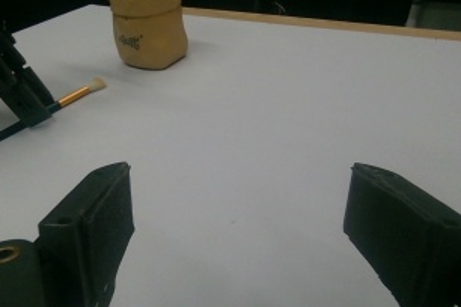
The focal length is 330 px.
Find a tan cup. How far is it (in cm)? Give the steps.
Pixel: (149, 29)
Opposite edges: (113, 34), (183, 22)
Size in the image = √((183 − 113)² + (34 − 22)²) = 71 px
Physical size ≈ 8.0 cm
Depth = focal length × physical size ÷ size in the image = 330 × 8.0 ÷ 71 = 37.2 cm
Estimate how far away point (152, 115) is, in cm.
29.4
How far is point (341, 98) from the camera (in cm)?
28.2
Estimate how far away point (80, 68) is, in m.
0.395
